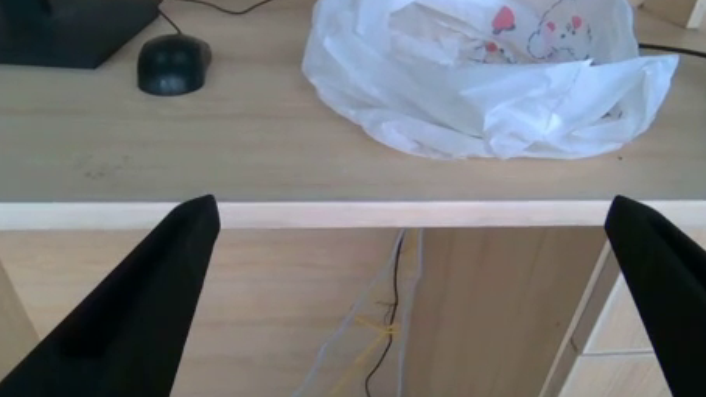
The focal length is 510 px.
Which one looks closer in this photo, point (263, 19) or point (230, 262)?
point (263, 19)

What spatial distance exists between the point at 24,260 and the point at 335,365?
61.0 cm

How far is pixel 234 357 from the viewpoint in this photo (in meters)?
1.057

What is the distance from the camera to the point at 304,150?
34.3 centimetres

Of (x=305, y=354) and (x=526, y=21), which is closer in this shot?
(x=526, y=21)

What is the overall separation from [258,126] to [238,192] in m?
0.087

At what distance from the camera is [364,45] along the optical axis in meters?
0.357

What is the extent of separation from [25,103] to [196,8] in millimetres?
280

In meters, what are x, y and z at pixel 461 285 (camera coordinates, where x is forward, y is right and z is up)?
(0.679, 0.146, -0.119)

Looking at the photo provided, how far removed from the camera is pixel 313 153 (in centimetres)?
33.9

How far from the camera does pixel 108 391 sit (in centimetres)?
7.5

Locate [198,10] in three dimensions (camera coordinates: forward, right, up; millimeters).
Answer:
(614, -179, 217)

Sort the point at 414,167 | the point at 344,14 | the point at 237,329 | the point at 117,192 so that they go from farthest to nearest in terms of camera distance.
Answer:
the point at 237,329 → the point at 344,14 → the point at 414,167 → the point at 117,192

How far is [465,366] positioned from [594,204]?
1.377ft

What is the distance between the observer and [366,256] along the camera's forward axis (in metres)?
0.917

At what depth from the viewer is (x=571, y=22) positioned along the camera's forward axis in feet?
1.513

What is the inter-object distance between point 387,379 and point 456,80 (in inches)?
37.13

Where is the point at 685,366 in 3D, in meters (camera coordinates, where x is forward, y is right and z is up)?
(0.093, 0.064, -0.032)

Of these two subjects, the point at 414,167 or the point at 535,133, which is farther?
the point at 414,167

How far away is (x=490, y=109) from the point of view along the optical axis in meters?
0.245

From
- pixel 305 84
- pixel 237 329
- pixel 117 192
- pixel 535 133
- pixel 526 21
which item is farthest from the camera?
pixel 237 329

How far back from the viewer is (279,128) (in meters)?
0.369

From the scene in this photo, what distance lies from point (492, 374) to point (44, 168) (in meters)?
0.475
